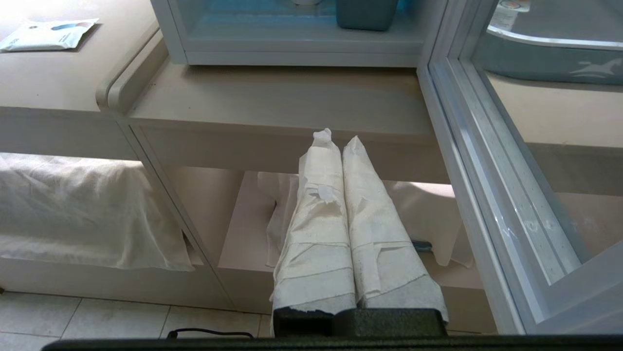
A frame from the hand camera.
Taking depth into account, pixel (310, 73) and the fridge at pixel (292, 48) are 2 in apart.
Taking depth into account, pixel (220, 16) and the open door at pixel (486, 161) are 16 in apart.
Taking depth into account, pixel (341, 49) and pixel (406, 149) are 6 in apart.
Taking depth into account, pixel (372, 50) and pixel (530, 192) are 11 in apart.
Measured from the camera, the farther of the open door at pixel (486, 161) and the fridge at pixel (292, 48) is the fridge.
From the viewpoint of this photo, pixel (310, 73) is 18 in away.
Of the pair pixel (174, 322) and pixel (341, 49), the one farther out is pixel (174, 322).
